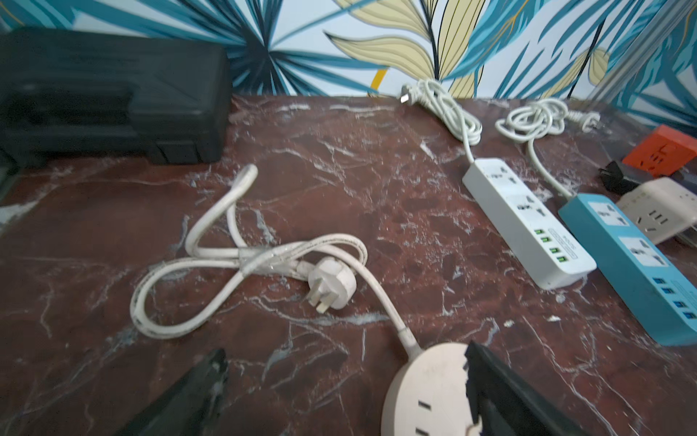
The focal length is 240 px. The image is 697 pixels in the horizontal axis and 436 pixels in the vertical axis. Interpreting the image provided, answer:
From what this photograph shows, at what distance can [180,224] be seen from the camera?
9.04 inches

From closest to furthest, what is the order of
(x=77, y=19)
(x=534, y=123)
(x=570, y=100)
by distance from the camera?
(x=77, y=19) → (x=534, y=123) → (x=570, y=100)

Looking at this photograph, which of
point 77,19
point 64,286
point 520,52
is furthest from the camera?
point 520,52

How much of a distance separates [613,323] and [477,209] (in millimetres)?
157

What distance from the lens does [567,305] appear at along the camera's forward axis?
23.9cm

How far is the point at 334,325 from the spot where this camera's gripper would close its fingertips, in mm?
105

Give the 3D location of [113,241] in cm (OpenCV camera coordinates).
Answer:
(-20.2, 1.9, 21.0)

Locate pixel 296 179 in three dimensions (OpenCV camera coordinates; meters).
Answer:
(-0.061, -0.042, 0.290)

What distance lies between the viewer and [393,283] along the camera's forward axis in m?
0.23

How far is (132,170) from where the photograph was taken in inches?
10.25

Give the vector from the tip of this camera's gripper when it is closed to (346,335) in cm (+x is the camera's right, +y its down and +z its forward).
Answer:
(-0.1, 3.7, 9.7)

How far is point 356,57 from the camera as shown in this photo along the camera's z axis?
0.43 meters

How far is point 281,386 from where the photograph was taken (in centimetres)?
16.5

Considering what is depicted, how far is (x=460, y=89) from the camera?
0.55 m

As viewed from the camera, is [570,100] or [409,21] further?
[570,100]

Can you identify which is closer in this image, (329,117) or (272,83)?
(329,117)

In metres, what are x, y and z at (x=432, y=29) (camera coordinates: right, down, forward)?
(0.155, -0.320, 0.444)

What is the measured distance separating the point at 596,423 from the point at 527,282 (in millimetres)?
106

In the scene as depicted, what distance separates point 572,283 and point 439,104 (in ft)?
1.02

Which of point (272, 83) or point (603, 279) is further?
point (272, 83)

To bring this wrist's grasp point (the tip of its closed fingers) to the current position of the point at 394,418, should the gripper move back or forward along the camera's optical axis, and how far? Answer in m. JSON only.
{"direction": "forward", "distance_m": 0.047}

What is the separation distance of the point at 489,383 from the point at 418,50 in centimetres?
52.1

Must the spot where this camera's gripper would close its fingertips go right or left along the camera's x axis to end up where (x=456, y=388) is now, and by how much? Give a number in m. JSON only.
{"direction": "right", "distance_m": 0.070}

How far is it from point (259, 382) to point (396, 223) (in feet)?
0.60

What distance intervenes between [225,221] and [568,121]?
2.290 ft

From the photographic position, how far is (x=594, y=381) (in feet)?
0.65

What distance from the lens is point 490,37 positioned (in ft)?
1.60
